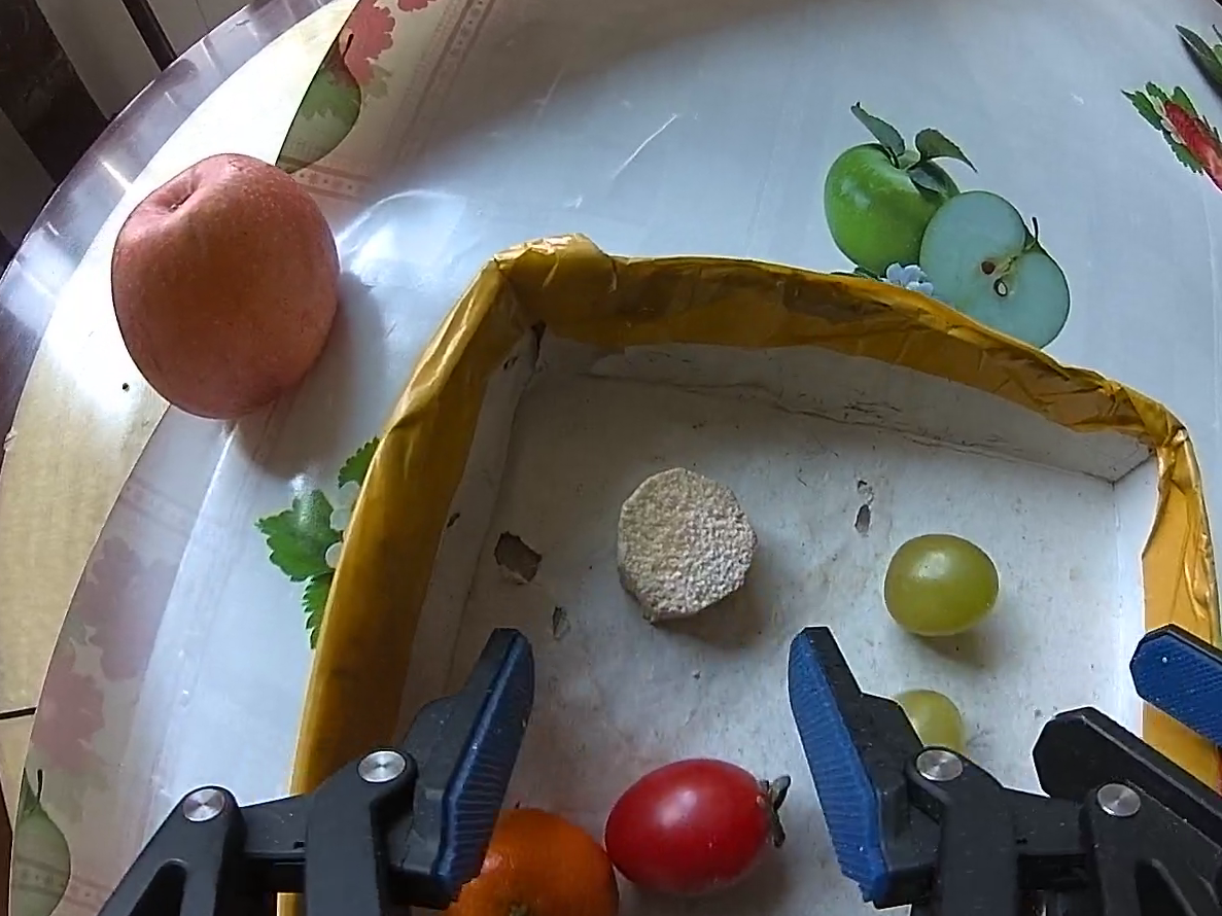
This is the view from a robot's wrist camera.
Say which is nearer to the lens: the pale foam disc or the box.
The box.

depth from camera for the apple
About 0.122 metres.

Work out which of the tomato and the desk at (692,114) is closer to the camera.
The tomato.

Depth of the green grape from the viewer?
About 0.131 metres.

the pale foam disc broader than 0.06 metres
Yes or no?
No.

